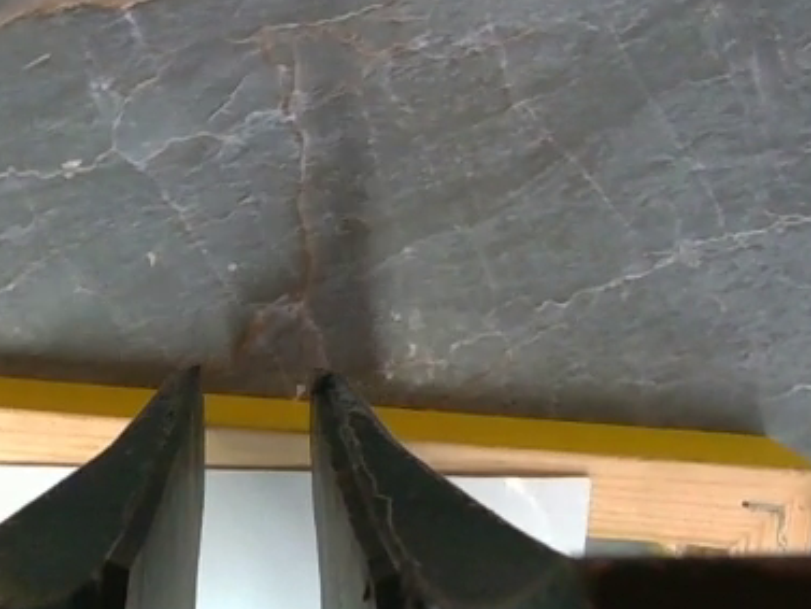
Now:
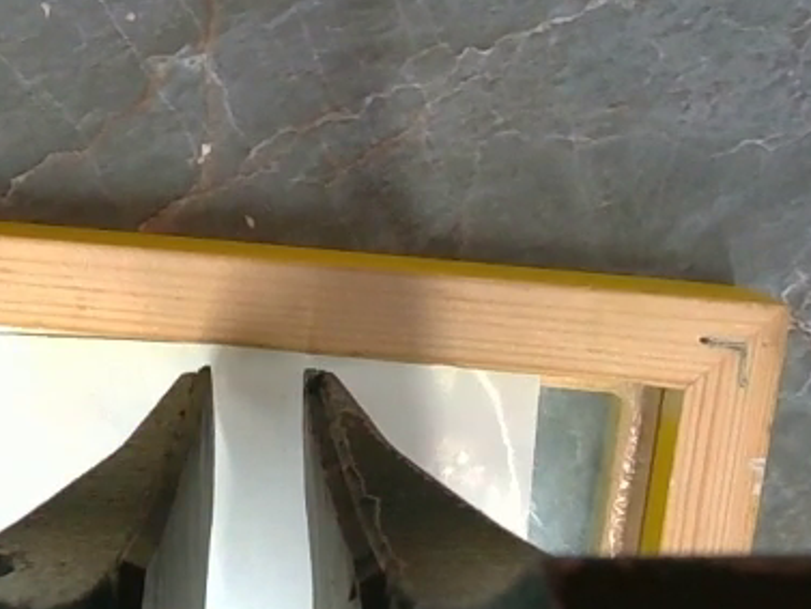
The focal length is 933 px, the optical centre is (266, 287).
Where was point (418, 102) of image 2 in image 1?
[500, 348]
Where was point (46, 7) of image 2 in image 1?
[151, 256]
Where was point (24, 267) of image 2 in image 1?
hidden
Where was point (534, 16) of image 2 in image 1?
[608, 272]
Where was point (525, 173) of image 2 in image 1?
[597, 413]
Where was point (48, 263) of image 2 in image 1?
hidden
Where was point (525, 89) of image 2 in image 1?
[599, 338]
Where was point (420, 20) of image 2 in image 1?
[503, 275]
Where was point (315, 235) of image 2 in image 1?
hidden
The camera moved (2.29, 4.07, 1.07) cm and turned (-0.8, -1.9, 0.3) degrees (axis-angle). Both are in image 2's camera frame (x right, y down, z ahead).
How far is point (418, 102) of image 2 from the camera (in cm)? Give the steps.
Same point in image 1: (500, 348)
Lens distortion: small
With the camera's turn undone = (500, 348) rotated by (0.8, 1.9, -0.3) degrees = (533, 334)
Parallax in y = 334 - 102 = 232 px
Pixels from centre = 334 - 287 = 47 px
Depth = (focal length * move down - pixels from centre * move ahead) / parallax = (933 * 4.07 - 47 * 1.07) / 232 = (3797.31 - 50.29) / 232 = 3747.02 / 232 = 16.2 cm
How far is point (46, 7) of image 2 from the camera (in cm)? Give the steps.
Same point in image 1: (151, 256)
Lens distortion: small
With the camera's turn undone = (151, 256) rotated by (0.8, 1.9, -0.3) degrees = (182, 244)
Parallax in y = 244 - 7 = 237 px
Pixels from centre = 244 - 287 = -43 px
Depth = (focal length * move down - pixels from centre * move ahead) / parallax = (933 * 4.07 - (-43) * 1.07) / 237 = (3797.31 - (-46.01)) / 237 = 3843.32 / 237 = 16.2 cm
